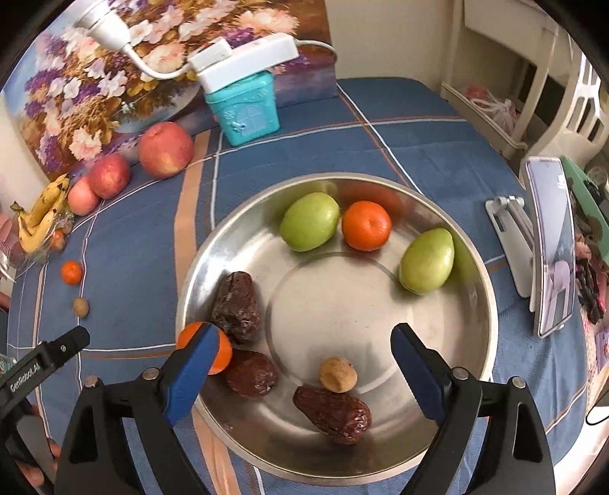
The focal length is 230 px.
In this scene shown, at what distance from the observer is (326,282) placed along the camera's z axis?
0.183m

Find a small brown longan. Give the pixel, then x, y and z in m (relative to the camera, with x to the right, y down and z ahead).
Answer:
(337, 374), at (0.021, 0.071, 0.133)

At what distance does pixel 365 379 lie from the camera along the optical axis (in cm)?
14.9

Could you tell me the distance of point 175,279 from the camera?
0.643 ft

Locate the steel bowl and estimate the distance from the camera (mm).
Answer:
(483, 281), 132 mm

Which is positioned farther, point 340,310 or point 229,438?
point 340,310

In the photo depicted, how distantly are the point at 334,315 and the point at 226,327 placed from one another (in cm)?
7.9

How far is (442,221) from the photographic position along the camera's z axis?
0.520 ft

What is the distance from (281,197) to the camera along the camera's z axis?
187 millimetres

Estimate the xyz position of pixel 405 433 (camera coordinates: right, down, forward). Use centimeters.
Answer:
(7.1, 11.9, 11.8)

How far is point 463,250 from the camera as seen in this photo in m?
0.148

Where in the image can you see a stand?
(551,251)

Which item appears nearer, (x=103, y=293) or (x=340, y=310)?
(x=340, y=310)

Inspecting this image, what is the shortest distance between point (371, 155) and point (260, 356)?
225 mm

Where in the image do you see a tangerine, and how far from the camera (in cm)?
(366, 226), 16.5 cm

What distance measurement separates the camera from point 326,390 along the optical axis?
13.9 centimetres

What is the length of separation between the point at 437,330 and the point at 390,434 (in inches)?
3.37

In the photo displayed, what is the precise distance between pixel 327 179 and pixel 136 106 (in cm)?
32.5

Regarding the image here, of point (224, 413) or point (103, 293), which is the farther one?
point (103, 293)

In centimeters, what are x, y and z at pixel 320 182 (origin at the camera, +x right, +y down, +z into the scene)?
(1.4, -6.5, 18.6)

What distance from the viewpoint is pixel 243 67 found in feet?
0.598
